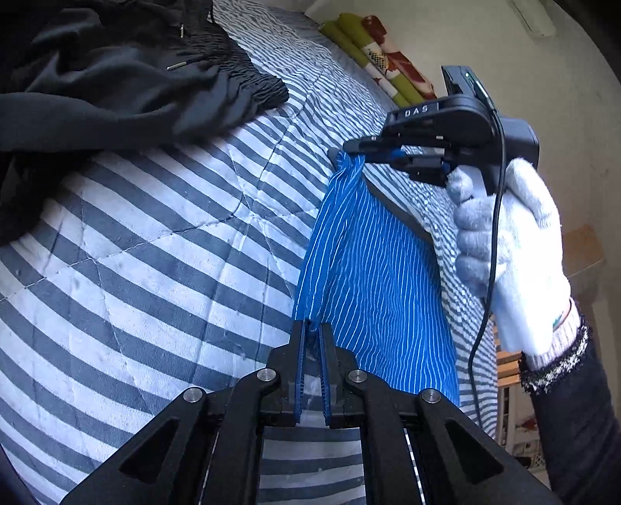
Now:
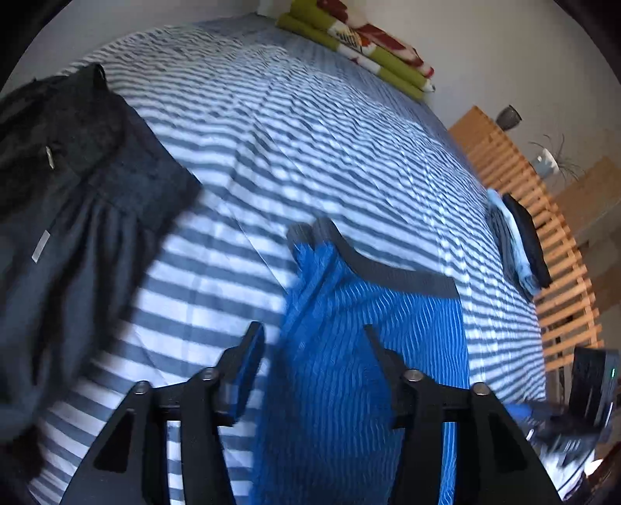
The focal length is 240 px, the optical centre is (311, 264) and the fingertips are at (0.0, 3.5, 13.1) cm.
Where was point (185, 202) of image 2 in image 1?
[277, 102]
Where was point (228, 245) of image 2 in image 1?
[295, 138]
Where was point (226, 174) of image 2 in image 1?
[299, 102]
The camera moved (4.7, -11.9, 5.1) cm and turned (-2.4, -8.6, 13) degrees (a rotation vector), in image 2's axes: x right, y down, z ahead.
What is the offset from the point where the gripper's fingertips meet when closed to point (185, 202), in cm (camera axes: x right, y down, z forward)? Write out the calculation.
In image 1: (277, 102)
Lens distortion: too large to triangulate
Estimated depth ≈ 14.7 cm
Right of the camera ≈ -8.9 cm
Down from the camera ≈ -4.4 cm
Offset = (right, down, depth) − fingertips = (-8.9, -4.4, 14.7) − (0.0, 3.5, 13.1) = (-8.9, -7.9, 1.6) cm
Would closing now pinch that exact spot? no
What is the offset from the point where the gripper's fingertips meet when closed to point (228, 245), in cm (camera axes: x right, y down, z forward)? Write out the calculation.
In image 1: (295, 138)
Lens distortion: too large to triangulate
Estimated depth ≈ 16.1 cm
Right of the camera ≈ -5.9 cm
Down from the camera ≈ -1.4 cm
Offset = (right, down, depth) − fingertips = (-5.9, -1.4, 16.1) − (0.0, 3.5, 13.1) = (-5.9, -4.9, 3.0) cm
Would closing now pinch that exact spot? no
